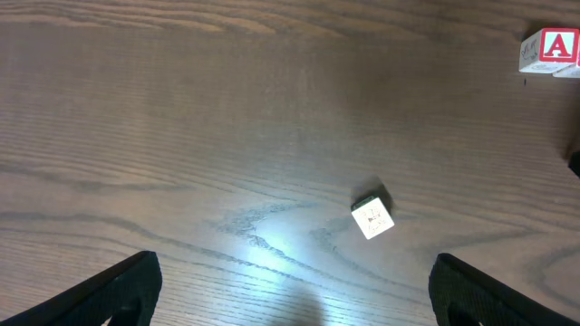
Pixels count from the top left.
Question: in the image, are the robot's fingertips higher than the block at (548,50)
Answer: no

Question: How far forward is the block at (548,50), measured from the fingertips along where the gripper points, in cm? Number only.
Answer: 20.4

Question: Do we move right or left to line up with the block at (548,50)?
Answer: right

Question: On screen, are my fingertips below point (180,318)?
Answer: no

